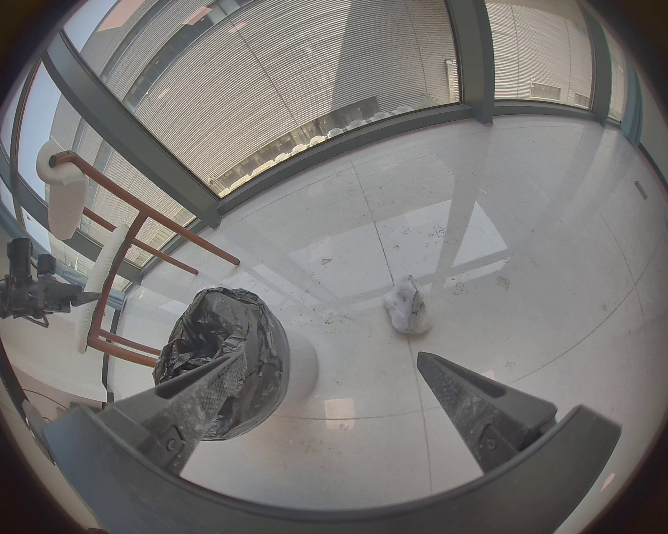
Estimate how far from the lens pixel (281, 415) is. Reply in plain English.
=> It's 36.1 cm away.
Estimate how far from the lens pixel (475, 278) is. Reply in plain English.
=> It's 33.2 cm away.
Estimate how far from the lens pixel (485, 365) is. Reply in plain English.
=> It's 25.4 cm away.
Estimate how far from the lens pixel (248, 113) is. Reply in plain English.
=> It's 56.8 cm away.
Estimate how far from the lens pixel (479, 154) is. Reply in plain English.
=> It's 45.0 cm away.
